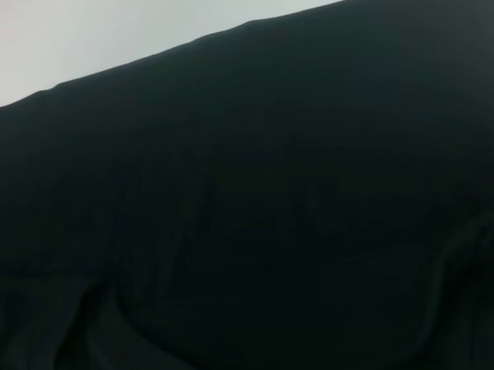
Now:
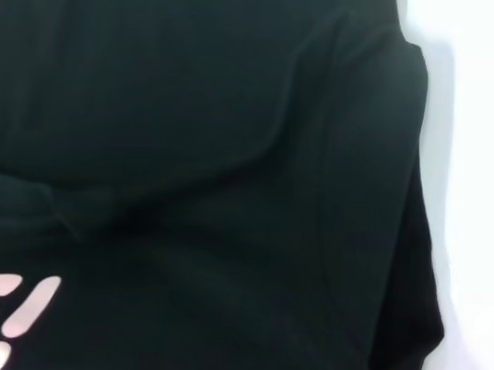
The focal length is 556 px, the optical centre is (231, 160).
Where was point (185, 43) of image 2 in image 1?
[330, 227]
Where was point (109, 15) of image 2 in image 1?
[252, 192]
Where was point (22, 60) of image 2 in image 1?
[171, 232]
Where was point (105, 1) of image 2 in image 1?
[247, 178]
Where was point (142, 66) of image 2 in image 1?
[288, 248]
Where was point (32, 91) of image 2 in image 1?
[182, 265]
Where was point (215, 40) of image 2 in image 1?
[360, 227]
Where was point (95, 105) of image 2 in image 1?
[244, 284]
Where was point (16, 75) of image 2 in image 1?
[166, 247]
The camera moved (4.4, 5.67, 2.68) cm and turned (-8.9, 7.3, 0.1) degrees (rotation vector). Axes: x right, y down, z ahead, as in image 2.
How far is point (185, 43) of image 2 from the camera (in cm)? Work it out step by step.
In image 1: (330, 227)
Lens distortion: small
Without the rotation = (330, 227) rotated by (8.9, -7.3, -0.1) degrees = (258, 140)
Parallax in y = 140 - 43 = 97 px
Pixels from centre = 140 - 160 = -20 px
Depth = (focal length * move down - pixels from centre * move ahead) / parallax = (556 * 5.67 - (-20) * 2.68) / 97 = (3152.52 - (-53.6)) / 97 = 3206.12 / 97 = 33.1 cm
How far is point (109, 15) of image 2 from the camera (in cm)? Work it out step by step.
In image 1: (252, 192)
Lens distortion: small
Without the rotation = (252, 192) rotated by (8.9, -7.3, -0.1) degrees = (181, 105)
Parallax in y = 105 - 15 = 90 px
Pixels from centre = 105 - 160 = -55 px
Depth = (focal length * move down - pixels from centre * move ahead) / parallax = (556 * 5.67 - (-55) * 2.68) / 90 = (3152.52 - (-147.4)) / 90 = 3299.92 / 90 = 36.7 cm
